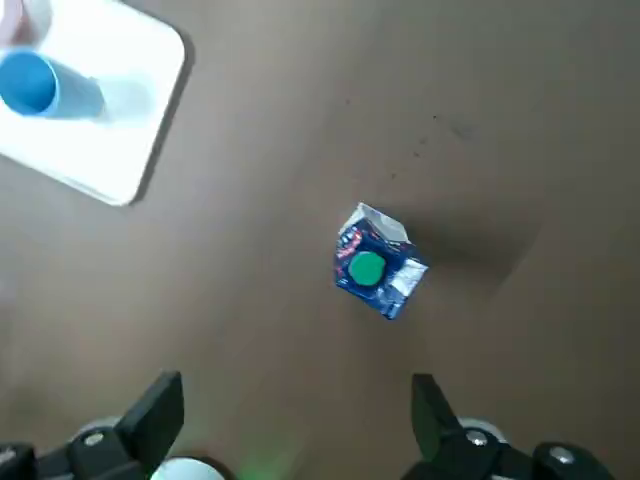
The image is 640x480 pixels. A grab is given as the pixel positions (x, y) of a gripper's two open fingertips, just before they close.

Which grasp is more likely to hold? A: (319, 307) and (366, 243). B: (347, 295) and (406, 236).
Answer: B

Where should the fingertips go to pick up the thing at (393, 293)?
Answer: [[361, 302], [401, 236]]

